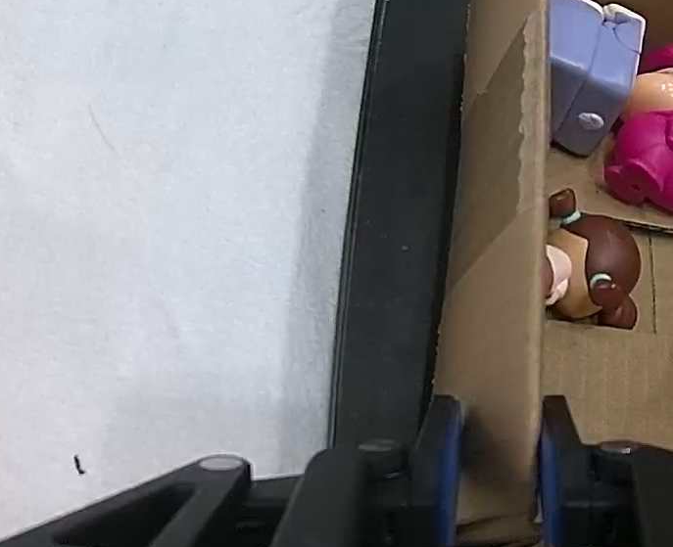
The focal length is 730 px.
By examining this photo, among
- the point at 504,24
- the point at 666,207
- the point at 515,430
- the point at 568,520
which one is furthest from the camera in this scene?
the point at 666,207

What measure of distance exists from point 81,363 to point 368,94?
13.1 centimetres

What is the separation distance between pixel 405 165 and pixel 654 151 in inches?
3.50

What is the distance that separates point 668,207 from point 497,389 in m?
0.136

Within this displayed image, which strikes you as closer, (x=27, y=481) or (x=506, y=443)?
(x=506, y=443)

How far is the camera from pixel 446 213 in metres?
0.255

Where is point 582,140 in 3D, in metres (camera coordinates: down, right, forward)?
(-0.048, 0.087, 0.249)

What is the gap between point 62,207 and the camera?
0.240m

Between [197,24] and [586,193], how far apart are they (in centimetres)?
16.4

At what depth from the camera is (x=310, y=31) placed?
11.00 inches

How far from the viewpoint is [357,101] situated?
270mm

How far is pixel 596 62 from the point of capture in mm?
228

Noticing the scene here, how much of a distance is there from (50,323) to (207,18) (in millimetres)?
133

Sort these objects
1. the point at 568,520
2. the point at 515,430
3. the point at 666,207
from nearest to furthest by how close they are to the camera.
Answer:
the point at 568,520 < the point at 515,430 < the point at 666,207

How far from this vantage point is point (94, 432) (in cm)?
21.4

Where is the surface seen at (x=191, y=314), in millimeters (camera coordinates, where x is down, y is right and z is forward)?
(13, -47, 232)

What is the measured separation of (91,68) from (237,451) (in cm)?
15.1

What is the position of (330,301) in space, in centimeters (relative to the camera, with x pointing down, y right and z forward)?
(0.9, -0.2, 24.0)

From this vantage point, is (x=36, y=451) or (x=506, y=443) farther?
(x=36, y=451)

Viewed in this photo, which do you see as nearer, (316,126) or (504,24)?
(504,24)

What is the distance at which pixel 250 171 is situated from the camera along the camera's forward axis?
0.832 ft

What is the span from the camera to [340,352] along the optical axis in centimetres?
21.8

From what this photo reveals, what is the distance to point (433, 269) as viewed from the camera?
0.807ft
